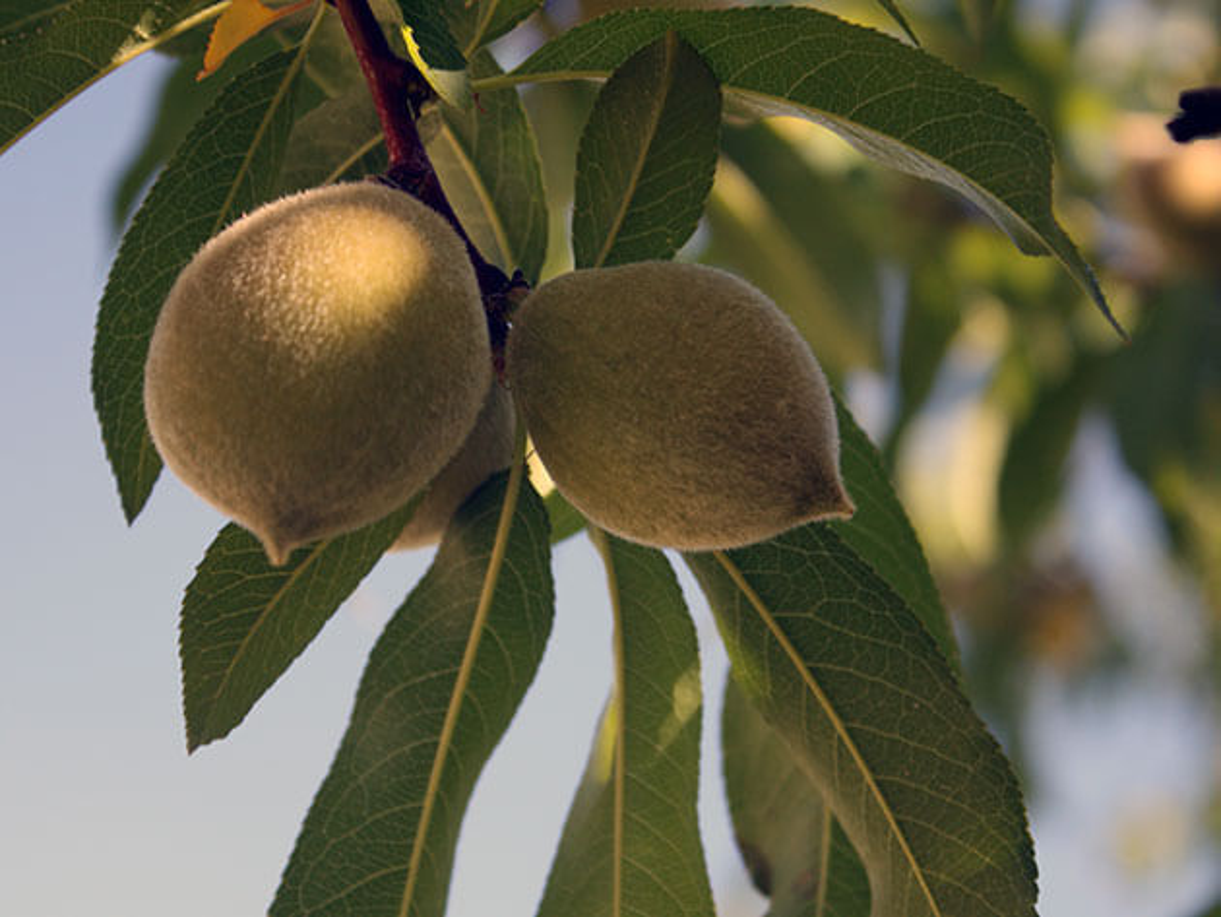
Operator: teleop here, will the second fuzzy fruit at pixel (675,406) fit between the pads at 6 centimeters open? (Y/N)
Robot: Y
Operator: Quick check: width of the dark leaf in background at pixel (646,158), in centimetres?
Robot: About 2 centimeters across.
Operator: Width of the unripe peach at pixel (318,361) please. Give it in centimetres.
Robot: Approximately 4 centimeters.
